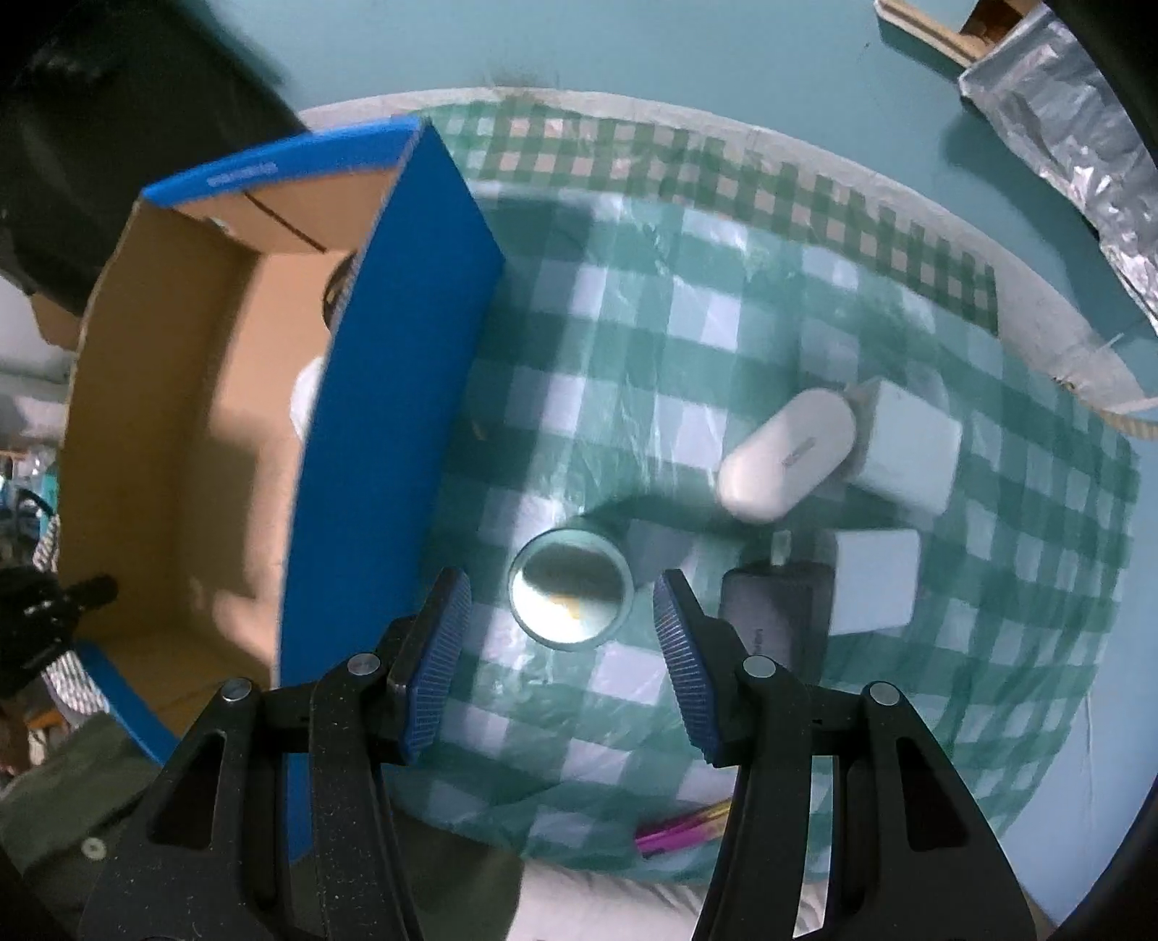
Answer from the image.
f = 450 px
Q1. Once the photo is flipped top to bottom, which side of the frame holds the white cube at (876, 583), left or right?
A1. right

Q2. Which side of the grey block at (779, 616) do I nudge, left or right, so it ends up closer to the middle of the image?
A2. right

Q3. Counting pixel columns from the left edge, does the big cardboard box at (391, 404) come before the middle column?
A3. yes

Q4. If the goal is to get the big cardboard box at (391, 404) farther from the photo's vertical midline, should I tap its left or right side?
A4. right

